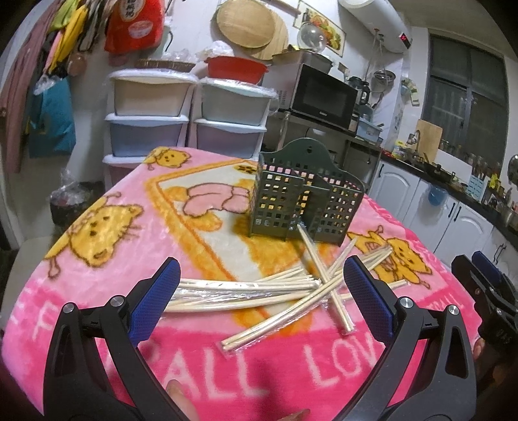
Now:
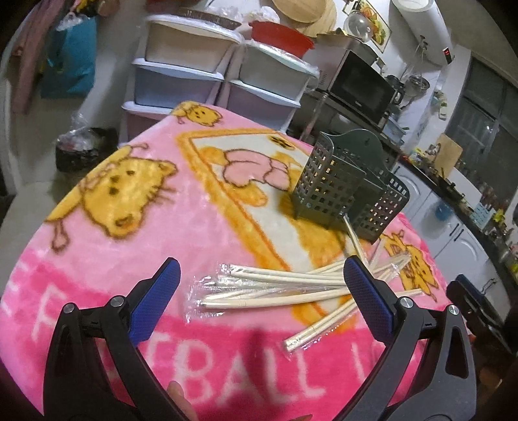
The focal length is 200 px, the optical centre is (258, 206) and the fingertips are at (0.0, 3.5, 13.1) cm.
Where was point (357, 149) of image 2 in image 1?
[300, 158]
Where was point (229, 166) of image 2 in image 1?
[189, 201]
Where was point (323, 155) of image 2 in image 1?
[258, 173]
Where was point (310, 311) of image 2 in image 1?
[254, 315]
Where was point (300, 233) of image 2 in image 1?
[252, 248]
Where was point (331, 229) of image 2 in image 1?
[289, 240]
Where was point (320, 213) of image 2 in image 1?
[272, 227]
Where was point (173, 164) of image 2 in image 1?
[141, 206]
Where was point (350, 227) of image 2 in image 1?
[306, 234]
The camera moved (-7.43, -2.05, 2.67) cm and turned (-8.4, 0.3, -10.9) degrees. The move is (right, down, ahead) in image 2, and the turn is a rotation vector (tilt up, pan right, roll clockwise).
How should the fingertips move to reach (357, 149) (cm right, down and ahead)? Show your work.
In image 1: (300, 158)
Lens distortion: too large to triangulate
Depth ≈ 29.6 cm
Right of the camera ≈ 16.5 cm
Down from the camera ≈ -9.6 cm
Offset = (right, down, depth) - fingertips = (16.5, -9.6, 29.6) - (0.0, 3.5, 13.1) = (16.5, -13.1, 16.5) cm
Between the fingers? no
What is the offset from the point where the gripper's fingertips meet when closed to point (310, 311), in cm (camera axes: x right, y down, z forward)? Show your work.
In image 1: (254, 315)
Lens distortion: too large to triangulate
Depth ≈ 17.1 cm
Right of the camera ≈ 5.1 cm
Down from the camera ≈ 10.2 cm
Offset = (right, down, depth) - fingertips = (5.1, 10.2, 17.1) - (0.0, 3.5, 13.1) = (5.1, 6.7, 4.0) cm
Between the fingers? no
